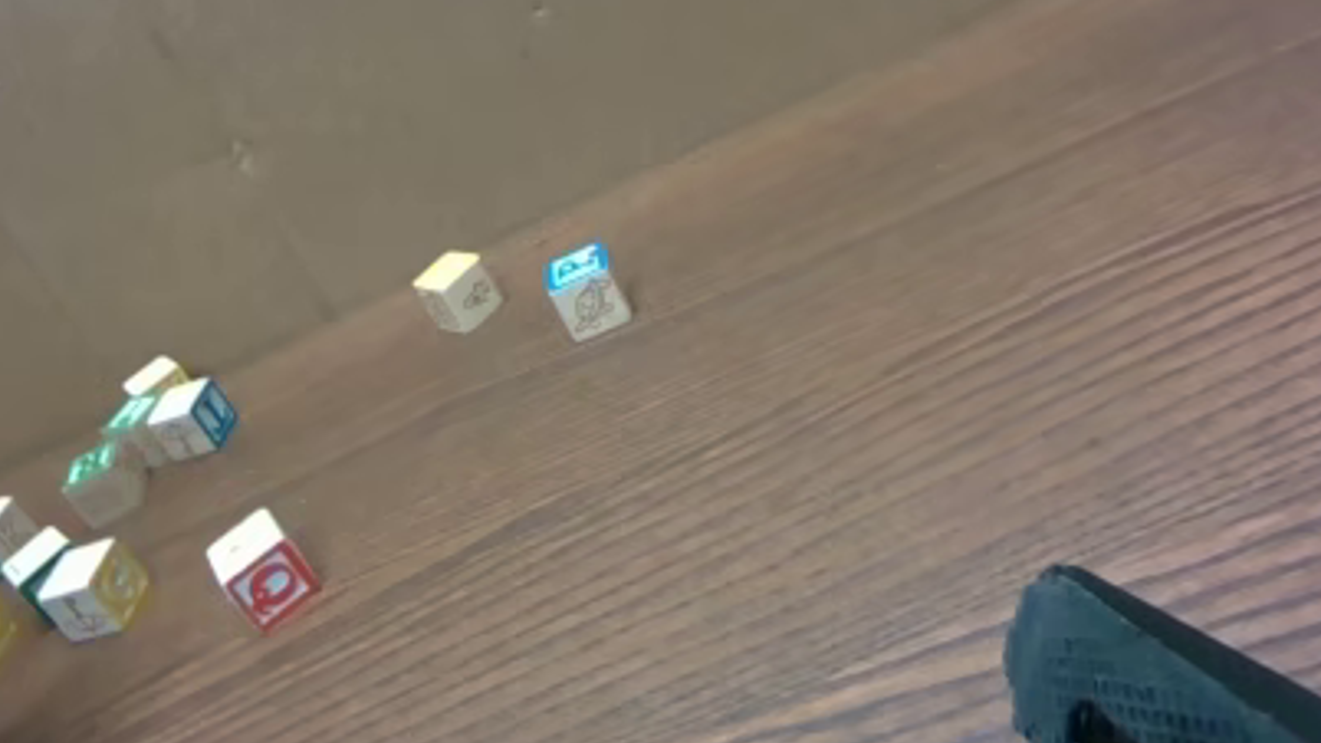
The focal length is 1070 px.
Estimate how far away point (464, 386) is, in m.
0.52
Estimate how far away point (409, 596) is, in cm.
40.3
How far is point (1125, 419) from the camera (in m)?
0.32
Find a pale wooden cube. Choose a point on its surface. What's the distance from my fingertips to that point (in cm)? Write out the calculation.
Where the fingertips would meet: pixel (504, 617), depth ≈ 9.5 cm
Pale wooden cube: pixel (96, 586), depth ≈ 46.8 cm
Forward = object depth − fingertip depth = 46.8 − 9.5 = 37.3 cm
Right of the fingertips ≈ -18.0 cm
Down from the fingertips ≈ 12.4 cm
Distance = √(forward² + right² + down²) = √(37.3² + (-18.0)² + 12.4²) = 43.2 cm
